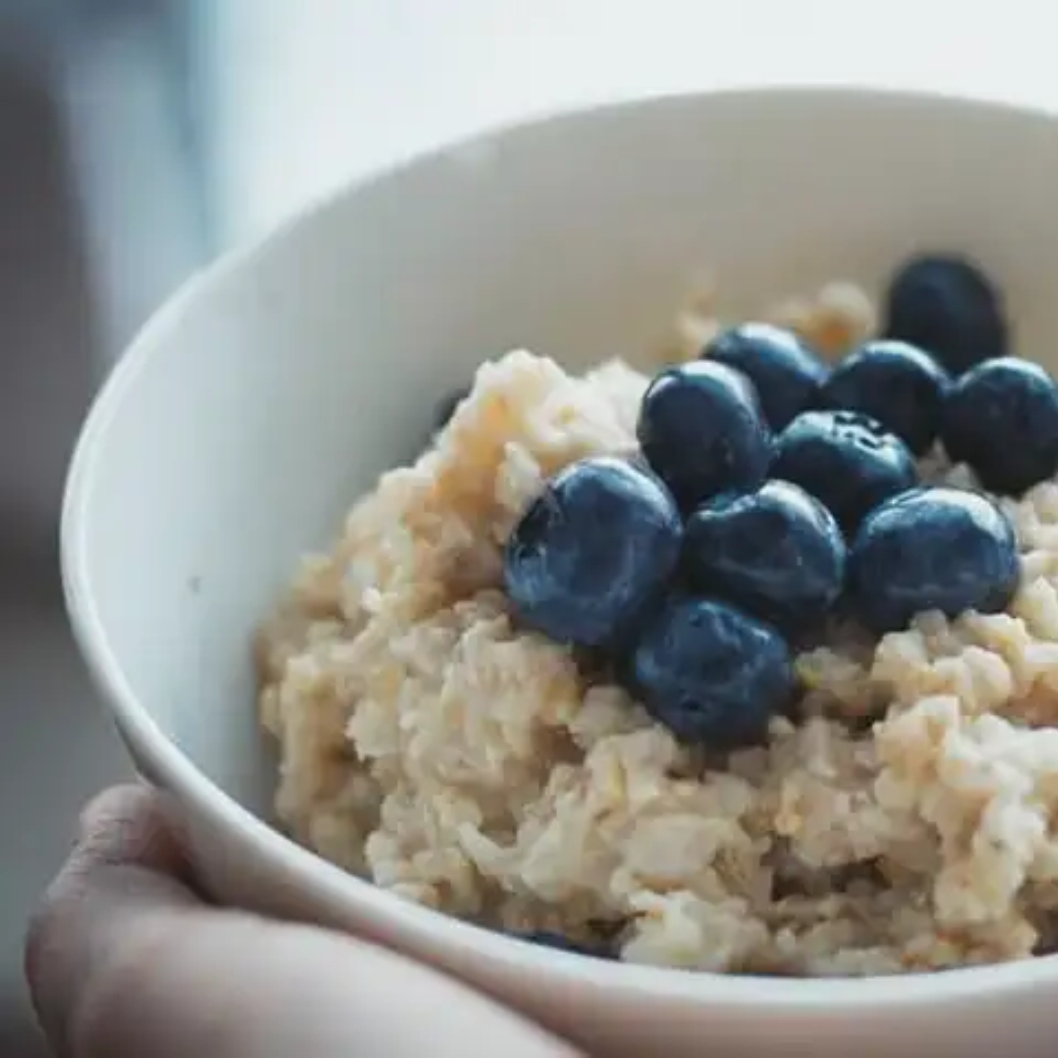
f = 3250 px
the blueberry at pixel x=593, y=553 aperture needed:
15 mm.
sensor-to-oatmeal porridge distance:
307 mm.
